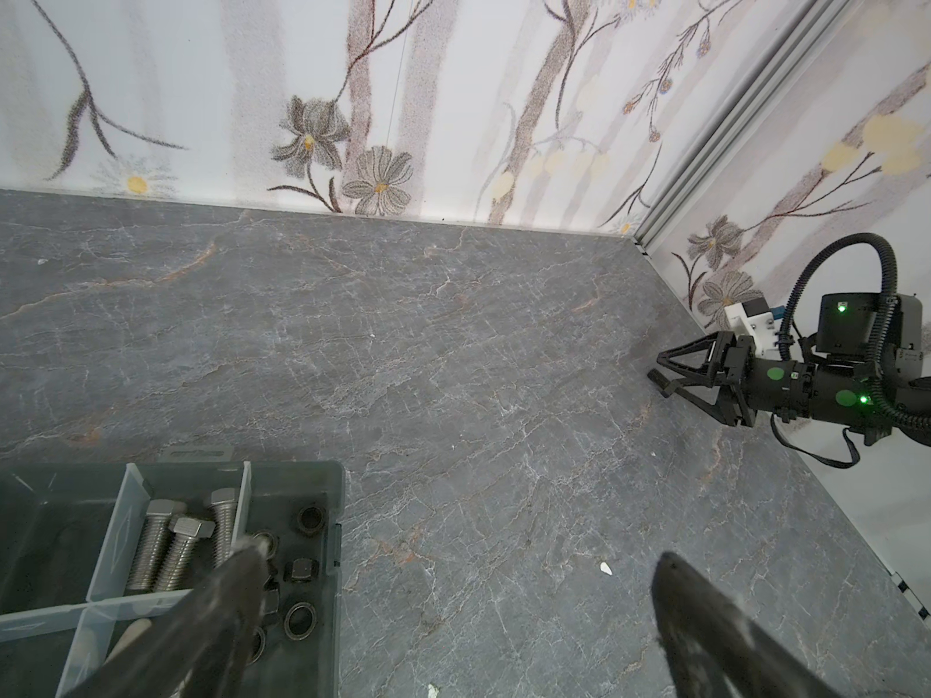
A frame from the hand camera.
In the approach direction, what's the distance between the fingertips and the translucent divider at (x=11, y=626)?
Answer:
Roughly 58mm ahead of the tips.
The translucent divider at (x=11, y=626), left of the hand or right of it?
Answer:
It's left for the translucent divider at (x=11, y=626).
